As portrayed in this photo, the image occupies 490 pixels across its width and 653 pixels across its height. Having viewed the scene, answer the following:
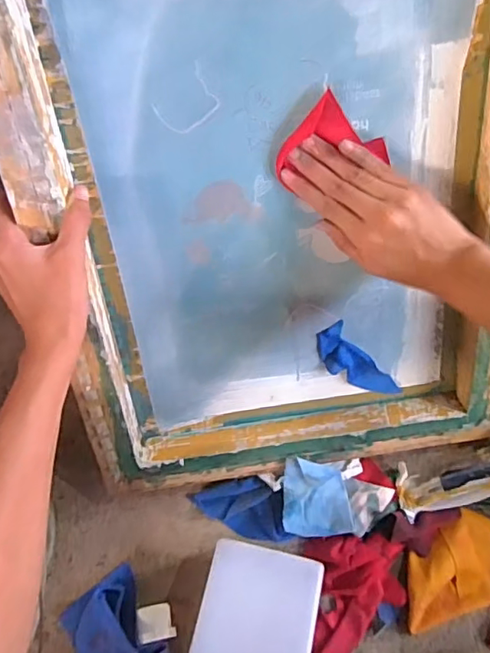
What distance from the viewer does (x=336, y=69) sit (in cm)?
36.1

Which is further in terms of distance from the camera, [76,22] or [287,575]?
[287,575]

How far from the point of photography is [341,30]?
0.346 meters

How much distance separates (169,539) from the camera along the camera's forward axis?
0.534 metres

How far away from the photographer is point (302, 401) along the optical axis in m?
0.520

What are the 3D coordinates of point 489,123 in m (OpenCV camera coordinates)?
(0.182, -0.151, 0.376)

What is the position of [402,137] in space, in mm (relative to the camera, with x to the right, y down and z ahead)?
(120, -144, 390)

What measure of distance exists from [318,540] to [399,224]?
1.017 feet

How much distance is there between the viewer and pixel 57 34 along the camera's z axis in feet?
1.093

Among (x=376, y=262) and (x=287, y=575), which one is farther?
(x=287, y=575)

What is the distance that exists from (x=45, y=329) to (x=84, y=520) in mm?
264

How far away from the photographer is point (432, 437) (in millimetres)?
516

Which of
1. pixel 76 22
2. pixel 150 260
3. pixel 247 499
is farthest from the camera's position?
pixel 247 499

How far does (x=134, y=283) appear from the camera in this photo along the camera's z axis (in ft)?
1.424

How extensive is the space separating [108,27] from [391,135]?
0.210 m

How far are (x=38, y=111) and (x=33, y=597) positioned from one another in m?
0.285

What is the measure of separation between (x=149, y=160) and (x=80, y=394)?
0.648ft

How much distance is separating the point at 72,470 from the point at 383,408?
310mm

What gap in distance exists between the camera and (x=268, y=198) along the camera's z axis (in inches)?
16.05

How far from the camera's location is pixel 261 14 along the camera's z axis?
338mm

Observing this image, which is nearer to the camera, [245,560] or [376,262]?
[376,262]

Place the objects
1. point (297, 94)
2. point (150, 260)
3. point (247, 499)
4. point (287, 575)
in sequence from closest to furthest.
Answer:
point (297, 94) → point (150, 260) → point (287, 575) → point (247, 499)

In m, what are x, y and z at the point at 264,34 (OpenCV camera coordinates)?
(0.014, -0.197, 0.345)
